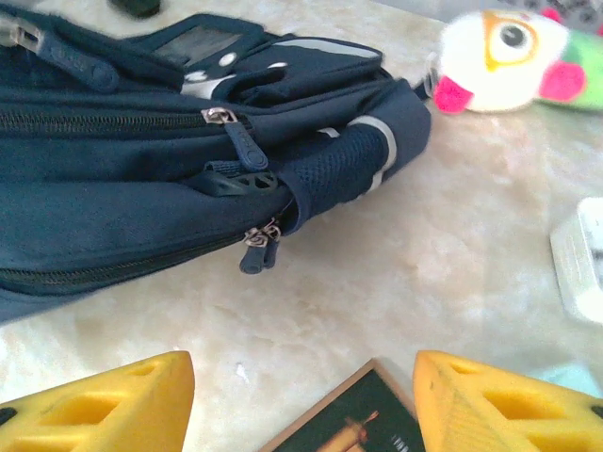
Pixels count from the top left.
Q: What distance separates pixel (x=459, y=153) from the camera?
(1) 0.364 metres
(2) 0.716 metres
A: 1
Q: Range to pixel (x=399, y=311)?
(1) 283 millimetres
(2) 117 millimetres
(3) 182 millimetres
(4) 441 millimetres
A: 1
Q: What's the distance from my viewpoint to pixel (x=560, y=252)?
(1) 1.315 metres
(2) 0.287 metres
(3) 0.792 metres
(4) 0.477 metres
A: 2
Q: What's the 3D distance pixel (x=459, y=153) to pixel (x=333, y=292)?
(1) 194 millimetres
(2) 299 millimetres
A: 1
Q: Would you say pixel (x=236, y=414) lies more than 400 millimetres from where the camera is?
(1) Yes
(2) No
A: 2
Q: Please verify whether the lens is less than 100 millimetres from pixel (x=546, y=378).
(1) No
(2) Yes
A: 1
